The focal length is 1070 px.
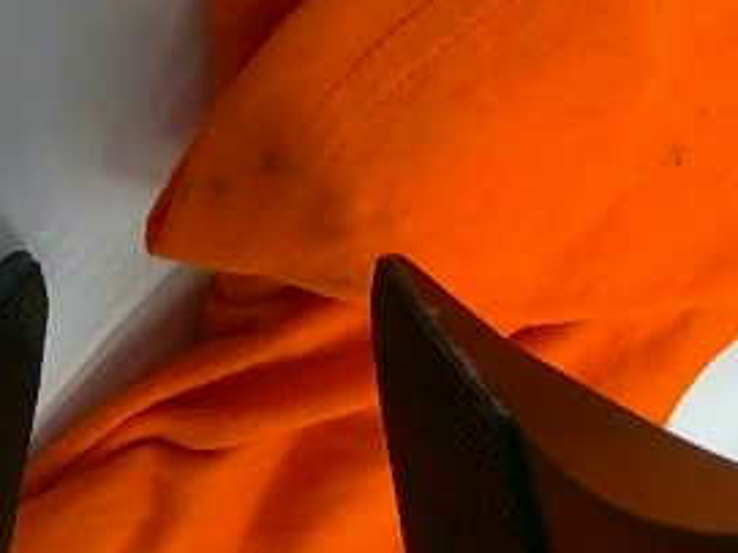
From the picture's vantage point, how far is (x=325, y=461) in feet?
0.607

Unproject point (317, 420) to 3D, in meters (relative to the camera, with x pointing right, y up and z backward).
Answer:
(-0.009, -0.022, -0.174)

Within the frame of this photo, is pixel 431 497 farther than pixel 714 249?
No

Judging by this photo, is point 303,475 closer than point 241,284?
No

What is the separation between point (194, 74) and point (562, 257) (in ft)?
0.240

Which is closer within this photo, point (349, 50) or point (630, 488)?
point (630, 488)

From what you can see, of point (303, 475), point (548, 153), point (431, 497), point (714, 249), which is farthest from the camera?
point (714, 249)

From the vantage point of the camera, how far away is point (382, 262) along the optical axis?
14.8cm

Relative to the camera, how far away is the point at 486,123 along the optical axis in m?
0.147

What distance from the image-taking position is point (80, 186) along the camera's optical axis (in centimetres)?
14.4

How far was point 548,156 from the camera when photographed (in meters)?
0.160

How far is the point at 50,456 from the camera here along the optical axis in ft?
0.535

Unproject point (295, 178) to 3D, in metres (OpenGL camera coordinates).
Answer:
(-0.010, 0.013, -0.139)

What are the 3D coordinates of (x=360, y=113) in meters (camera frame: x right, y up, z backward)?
(-0.001, 0.021, -0.136)

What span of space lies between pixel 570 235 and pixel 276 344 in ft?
0.176

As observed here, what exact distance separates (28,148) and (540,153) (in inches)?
2.86

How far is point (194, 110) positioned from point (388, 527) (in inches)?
3.40

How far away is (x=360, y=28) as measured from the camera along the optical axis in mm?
128

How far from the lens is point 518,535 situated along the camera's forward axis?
80mm

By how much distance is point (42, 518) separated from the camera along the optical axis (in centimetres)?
16.1

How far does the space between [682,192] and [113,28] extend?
112 millimetres

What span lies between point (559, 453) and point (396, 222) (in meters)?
0.071

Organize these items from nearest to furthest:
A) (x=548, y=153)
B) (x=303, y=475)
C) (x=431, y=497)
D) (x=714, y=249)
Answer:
(x=431, y=497), (x=548, y=153), (x=303, y=475), (x=714, y=249)
